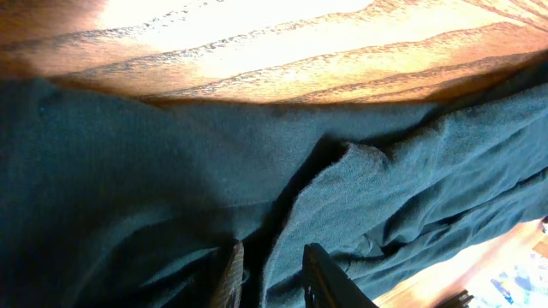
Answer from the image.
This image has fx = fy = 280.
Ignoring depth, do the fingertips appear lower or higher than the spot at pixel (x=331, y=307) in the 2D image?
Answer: higher
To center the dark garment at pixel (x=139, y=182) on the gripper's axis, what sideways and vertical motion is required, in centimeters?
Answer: left: 4.2, then up: 2.5
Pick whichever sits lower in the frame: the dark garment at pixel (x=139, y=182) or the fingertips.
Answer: the fingertips
